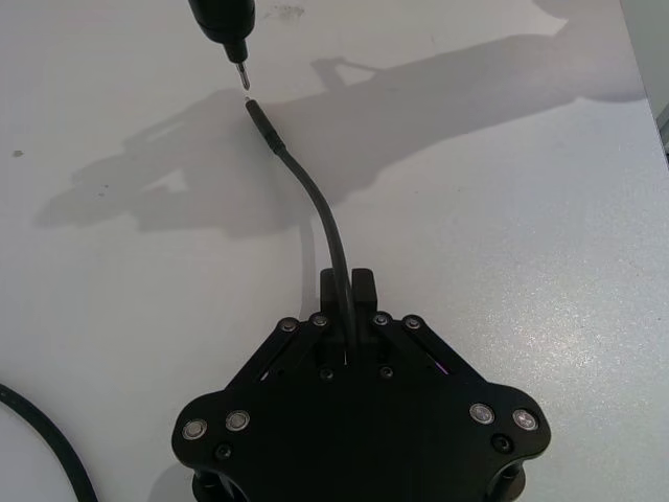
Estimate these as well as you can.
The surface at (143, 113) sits 26 cm from the camera.
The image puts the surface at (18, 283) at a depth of 21 cm.
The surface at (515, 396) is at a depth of 11 cm.
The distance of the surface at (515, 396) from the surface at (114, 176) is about 24 cm.
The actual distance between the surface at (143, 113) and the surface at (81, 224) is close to 8 cm.
